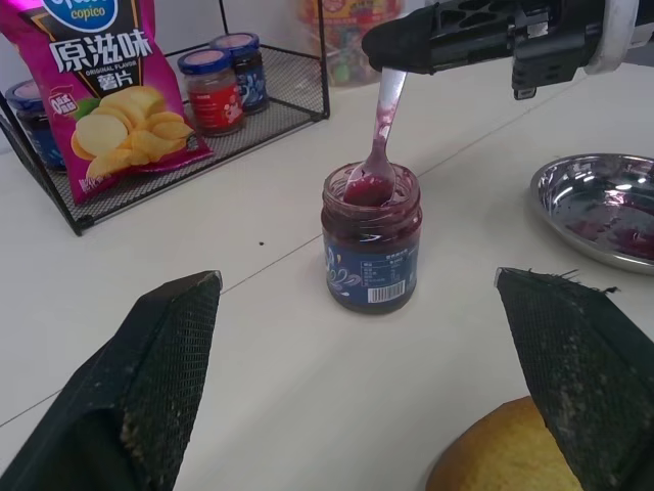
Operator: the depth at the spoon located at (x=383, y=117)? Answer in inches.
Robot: Roughly 8.8 inches.
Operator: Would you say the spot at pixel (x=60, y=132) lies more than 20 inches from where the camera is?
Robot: Nope.
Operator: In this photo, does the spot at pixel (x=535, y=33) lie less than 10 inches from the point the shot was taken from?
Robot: Yep.
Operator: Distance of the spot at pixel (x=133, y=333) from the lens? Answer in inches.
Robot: Roughly 2.6 inches.
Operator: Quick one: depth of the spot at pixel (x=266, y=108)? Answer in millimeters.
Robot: Roughly 522 millimeters.
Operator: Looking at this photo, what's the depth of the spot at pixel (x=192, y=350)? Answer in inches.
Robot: Roughly 3.2 inches.
